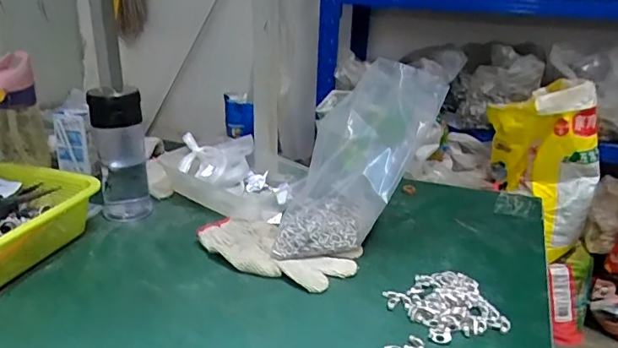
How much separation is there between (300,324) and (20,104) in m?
0.615

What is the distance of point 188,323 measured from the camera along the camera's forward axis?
20.42 inches

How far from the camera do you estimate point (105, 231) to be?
2.306 feet

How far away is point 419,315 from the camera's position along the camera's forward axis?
51.9 cm

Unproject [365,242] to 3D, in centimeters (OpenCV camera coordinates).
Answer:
(7.6, 9.3, 67.3)

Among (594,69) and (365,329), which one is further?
(594,69)

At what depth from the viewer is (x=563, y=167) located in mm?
1544

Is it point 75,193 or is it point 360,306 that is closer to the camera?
point 360,306

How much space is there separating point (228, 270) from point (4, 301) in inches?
9.51

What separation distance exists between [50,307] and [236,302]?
0.201 m

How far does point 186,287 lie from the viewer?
1.888 feet

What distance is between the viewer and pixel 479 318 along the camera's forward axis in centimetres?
51.2

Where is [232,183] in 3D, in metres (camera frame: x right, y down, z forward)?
(-0.124, 0.016, 0.809)

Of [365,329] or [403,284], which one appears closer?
[365,329]

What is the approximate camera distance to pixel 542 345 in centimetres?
48.0

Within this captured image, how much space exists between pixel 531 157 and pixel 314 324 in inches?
55.54

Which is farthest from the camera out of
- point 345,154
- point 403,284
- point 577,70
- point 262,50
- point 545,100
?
point 577,70

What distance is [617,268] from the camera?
4.963 ft

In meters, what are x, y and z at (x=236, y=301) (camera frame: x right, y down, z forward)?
(-0.080, 0.141, 0.555)

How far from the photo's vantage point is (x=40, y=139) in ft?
2.768

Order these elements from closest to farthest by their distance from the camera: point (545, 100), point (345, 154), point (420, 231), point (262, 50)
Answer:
point (345, 154)
point (420, 231)
point (262, 50)
point (545, 100)

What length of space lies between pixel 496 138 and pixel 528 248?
1007 mm
